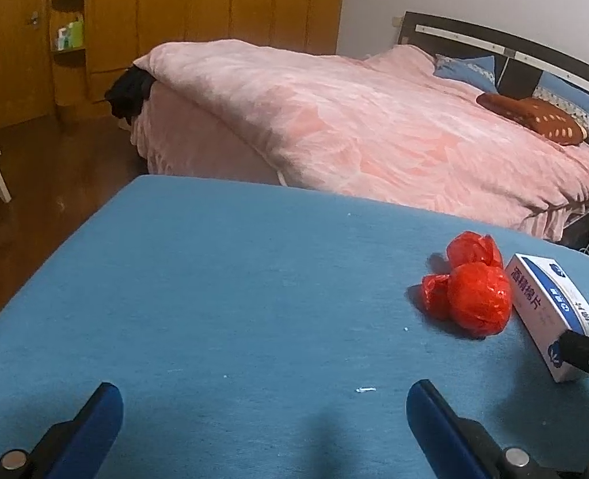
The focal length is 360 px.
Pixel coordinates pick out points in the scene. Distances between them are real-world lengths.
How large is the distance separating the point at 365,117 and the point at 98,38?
2549 mm

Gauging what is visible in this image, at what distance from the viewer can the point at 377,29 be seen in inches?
106.70

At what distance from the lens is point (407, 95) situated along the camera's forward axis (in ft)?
3.267

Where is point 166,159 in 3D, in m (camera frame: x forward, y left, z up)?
(1.070, 0.405, 0.266)

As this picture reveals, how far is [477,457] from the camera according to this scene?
0.207 feet

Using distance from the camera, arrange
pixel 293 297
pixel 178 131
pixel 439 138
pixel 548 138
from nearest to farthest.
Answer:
1. pixel 293 297
2. pixel 439 138
3. pixel 178 131
4. pixel 548 138

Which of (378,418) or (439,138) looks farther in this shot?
(439,138)

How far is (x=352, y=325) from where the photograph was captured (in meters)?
0.203

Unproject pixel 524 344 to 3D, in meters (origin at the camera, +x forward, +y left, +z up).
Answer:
(0.205, -0.166, -0.068)

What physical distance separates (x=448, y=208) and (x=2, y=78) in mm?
3381

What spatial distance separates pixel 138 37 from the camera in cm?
221.1

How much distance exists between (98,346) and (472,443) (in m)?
0.178

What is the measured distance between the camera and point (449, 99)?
47.60 inches

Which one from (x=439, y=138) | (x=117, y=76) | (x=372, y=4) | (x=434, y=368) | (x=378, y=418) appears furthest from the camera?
(x=372, y=4)

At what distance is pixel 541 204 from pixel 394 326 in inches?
29.80

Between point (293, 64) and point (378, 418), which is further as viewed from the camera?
point (293, 64)

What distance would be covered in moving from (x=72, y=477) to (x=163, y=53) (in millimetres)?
1448

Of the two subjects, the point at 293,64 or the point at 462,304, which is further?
the point at 293,64

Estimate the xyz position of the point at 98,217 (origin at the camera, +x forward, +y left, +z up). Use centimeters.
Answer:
(27.1, 16.7, 2.3)

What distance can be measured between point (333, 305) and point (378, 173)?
262 millimetres

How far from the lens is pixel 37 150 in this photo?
177.9 centimetres

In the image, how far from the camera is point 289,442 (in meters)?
0.136

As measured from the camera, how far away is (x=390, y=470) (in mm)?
128
